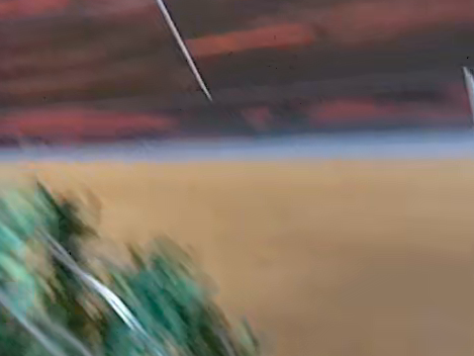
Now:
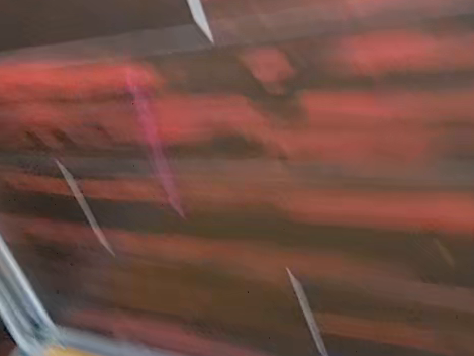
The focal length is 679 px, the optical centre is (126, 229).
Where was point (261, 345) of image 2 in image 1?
[145, 98]
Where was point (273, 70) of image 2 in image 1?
out of view
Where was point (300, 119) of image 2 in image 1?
out of view
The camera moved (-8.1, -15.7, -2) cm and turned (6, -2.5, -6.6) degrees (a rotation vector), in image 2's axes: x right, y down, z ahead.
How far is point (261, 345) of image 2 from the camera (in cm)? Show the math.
Same point in image 1: (145, 98)
Lens distortion: small, but non-square pixels can throw off triangulation
Estimated depth ≈ 70.1 cm
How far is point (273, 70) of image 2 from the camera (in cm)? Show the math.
Same point in image 1: out of view, so can't triangulate
Estimated depth ≈ 46.9 cm
